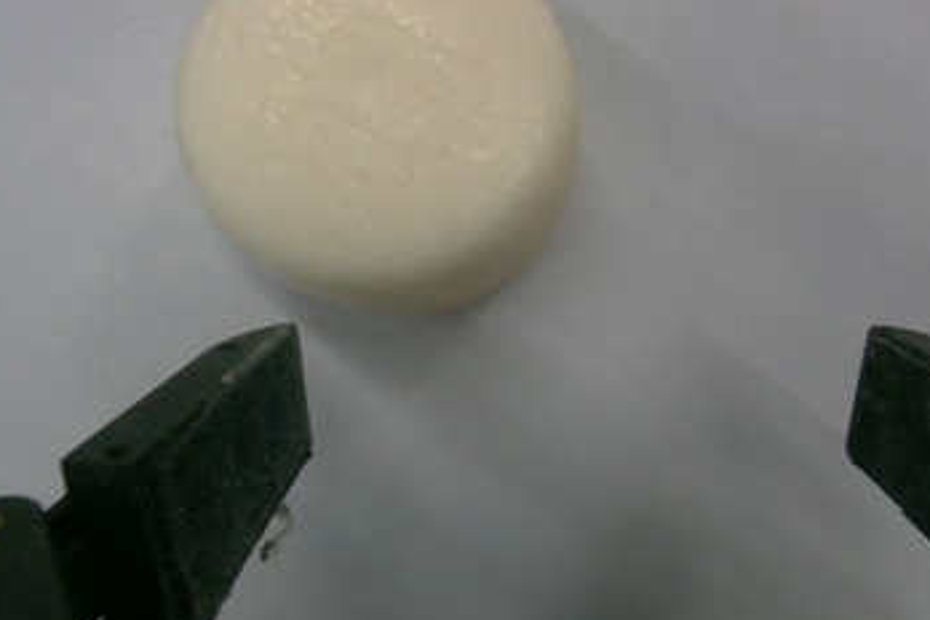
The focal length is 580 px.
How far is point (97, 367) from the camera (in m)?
0.12
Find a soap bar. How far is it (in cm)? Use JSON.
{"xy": [380, 142], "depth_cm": 8.5}
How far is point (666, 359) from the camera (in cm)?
11.5
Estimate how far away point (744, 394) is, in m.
0.12
